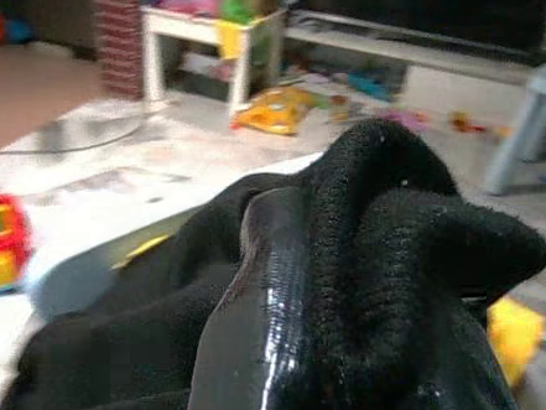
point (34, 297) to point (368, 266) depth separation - 328 millimeters
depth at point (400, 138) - 78 millimeters
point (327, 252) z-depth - 63 millimeters
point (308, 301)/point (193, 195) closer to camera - point (308, 301)
